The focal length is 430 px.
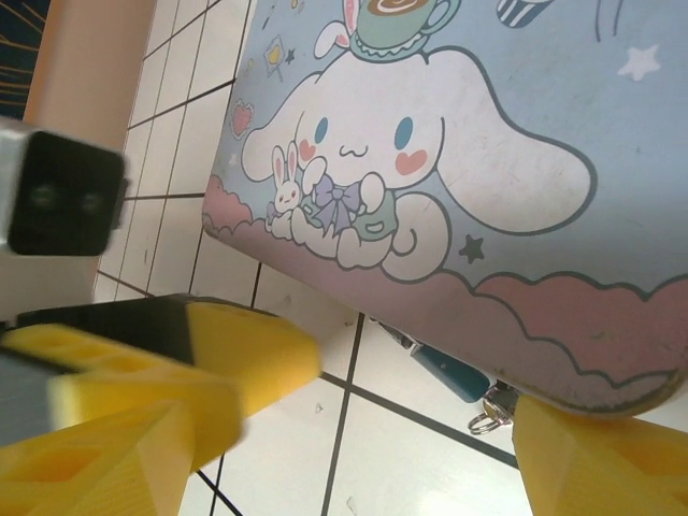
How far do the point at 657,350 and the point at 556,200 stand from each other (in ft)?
0.098

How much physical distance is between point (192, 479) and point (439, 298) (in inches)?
11.13

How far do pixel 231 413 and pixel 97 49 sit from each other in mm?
707

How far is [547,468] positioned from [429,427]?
9.7 cm

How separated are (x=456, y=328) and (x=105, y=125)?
692 mm

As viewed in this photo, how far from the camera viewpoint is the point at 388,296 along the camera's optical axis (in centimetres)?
10.4

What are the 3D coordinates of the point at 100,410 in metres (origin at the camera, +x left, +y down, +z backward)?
(0.051, 0.031, -0.088)

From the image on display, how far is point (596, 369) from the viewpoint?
0.071m

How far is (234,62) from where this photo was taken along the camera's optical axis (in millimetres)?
367

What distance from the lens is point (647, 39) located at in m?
0.070

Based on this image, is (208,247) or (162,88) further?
(162,88)

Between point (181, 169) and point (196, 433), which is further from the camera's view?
point (181, 169)

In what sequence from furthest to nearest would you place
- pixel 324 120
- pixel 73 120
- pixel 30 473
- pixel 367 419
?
pixel 73 120
pixel 367 419
pixel 324 120
pixel 30 473

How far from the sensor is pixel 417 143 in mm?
103

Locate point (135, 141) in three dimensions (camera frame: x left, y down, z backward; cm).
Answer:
(26.9, -15.7, -54.6)

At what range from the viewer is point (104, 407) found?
0.089 metres

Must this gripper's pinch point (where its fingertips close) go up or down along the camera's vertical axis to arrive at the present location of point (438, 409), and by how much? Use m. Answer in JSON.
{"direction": "down", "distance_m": 0.024}

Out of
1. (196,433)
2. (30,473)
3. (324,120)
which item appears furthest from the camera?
(324,120)

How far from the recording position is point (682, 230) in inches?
2.52

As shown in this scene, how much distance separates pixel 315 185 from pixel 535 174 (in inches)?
2.65

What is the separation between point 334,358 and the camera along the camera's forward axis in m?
0.217

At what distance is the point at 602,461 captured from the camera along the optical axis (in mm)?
63

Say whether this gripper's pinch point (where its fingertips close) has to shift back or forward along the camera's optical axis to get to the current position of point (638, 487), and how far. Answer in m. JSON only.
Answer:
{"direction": "back", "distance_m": 0.036}

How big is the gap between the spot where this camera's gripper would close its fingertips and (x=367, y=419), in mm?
109

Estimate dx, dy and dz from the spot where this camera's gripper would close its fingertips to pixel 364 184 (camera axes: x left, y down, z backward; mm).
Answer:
(-4, -55, -21)

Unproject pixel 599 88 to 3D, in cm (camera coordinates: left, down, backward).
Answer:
(-4.5, -3.1, -7.5)

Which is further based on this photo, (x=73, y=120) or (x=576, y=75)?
(x=73, y=120)
